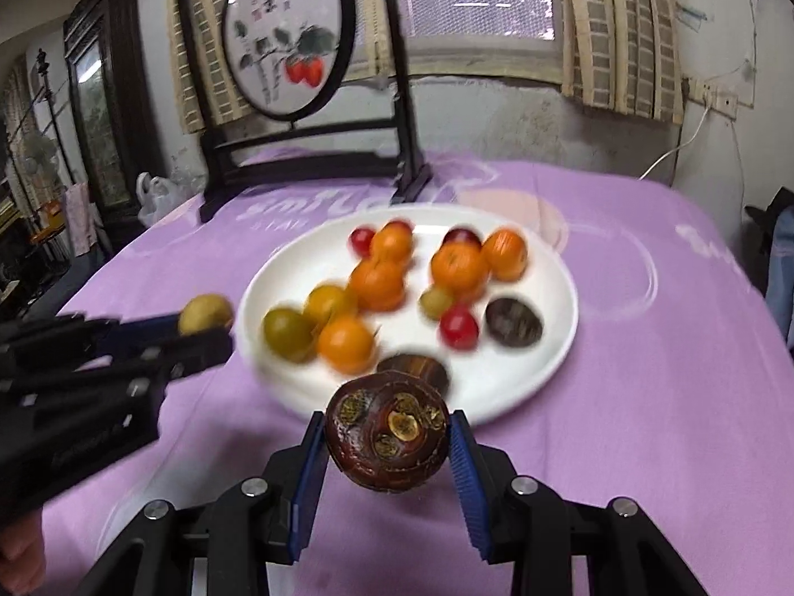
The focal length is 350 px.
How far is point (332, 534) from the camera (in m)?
0.160
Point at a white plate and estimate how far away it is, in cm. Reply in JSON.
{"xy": [494, 378], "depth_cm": 21.5}
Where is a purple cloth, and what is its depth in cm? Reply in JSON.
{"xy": [676, 406], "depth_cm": 17.1}
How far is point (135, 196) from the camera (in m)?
1.156
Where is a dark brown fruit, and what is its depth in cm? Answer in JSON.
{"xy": [387, 421], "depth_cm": 10.4}
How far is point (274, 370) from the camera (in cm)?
21.7
